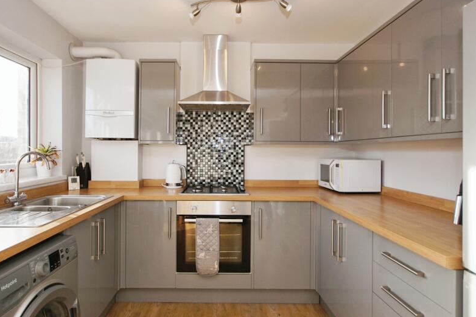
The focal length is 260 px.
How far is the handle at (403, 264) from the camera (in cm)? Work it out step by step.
Opposite edges: (381, 252), (425, 277)
True span ≈ 21.4 cm
Span in the image = √((425 − 381)² + (277 − 252)²) = 51 px
Depth = focal length × true span / span in the image = 260 × 21.4 / 51 = 109.1 cm
